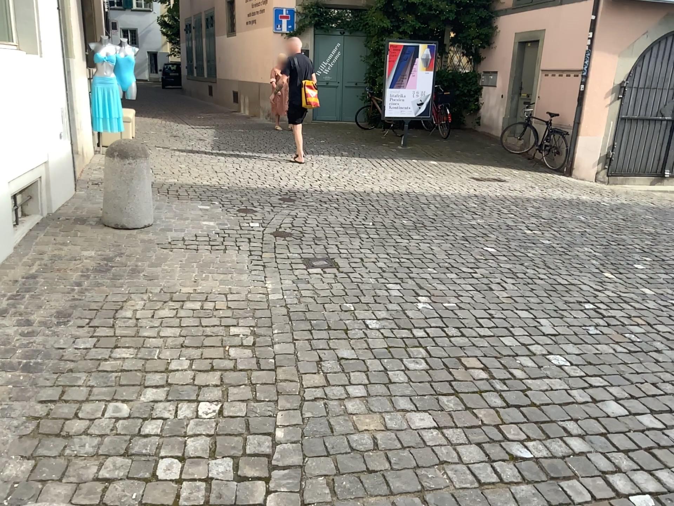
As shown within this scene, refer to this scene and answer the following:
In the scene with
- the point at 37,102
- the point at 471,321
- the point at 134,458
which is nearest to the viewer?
the point at 134,458

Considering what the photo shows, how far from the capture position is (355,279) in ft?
12.8

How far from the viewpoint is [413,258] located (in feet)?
14.7

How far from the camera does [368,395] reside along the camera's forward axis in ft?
8.15

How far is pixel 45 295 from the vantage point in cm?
319

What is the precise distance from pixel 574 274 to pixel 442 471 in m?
2.96

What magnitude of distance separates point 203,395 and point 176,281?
1.33 metres

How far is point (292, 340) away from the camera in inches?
115

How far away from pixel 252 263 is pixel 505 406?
2125mm

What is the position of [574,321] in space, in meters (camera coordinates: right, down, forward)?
(1.53, 0.43, 3.53)

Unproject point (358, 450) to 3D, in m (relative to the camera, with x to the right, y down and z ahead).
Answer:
(0.10, 0.75, 2.12)

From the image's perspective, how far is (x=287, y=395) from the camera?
2.44m

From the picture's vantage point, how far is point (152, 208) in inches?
187

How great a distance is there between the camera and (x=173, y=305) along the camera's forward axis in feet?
10.5

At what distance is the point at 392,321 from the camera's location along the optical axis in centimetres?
325

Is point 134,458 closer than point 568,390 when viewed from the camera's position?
Yes

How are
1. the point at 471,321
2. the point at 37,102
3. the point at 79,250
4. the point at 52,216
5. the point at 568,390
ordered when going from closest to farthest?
the point at 568,390
the point at 471,321
the point at 79,250
the point at 37,102
the point at 52,216

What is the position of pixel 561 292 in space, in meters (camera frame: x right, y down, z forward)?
(1.65, 0.28, 4.03)

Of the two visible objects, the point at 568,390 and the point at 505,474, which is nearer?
the point at 505,474

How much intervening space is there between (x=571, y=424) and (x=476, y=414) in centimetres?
41

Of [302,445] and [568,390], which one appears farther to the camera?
[568,390]

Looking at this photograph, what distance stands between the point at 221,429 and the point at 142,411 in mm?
338

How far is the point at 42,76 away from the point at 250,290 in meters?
2.56
